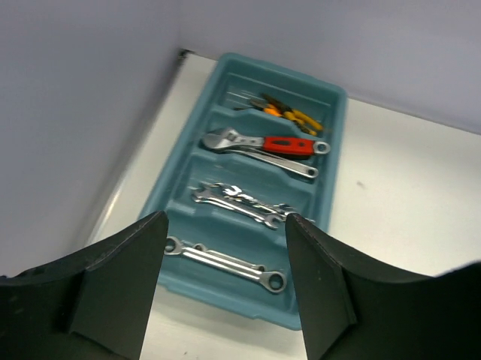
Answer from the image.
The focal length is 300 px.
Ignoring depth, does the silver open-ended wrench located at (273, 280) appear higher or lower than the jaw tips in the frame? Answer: The silver open-ended wrench located at (273, 280) is lower in the frame.
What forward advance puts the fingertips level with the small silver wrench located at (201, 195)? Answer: Close to 264 mm.
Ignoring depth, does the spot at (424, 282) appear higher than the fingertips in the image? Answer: No.
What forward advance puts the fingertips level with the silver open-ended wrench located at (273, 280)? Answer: Close to 115 mm.
